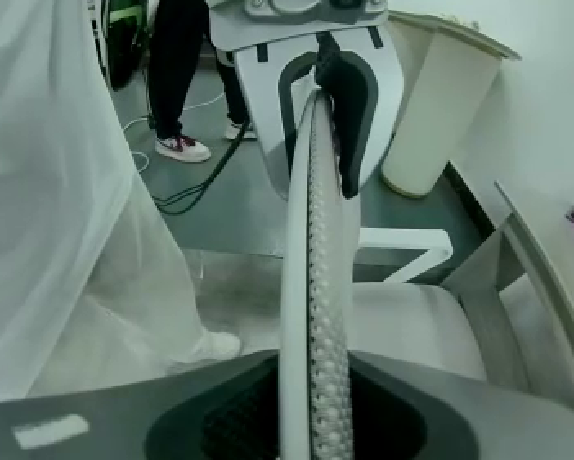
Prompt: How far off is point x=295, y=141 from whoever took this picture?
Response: 14.7 centimetres.

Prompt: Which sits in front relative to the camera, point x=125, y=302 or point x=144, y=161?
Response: Point x=125, y=302.

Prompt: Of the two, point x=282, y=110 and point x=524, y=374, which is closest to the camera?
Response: Point x=282, y=110.

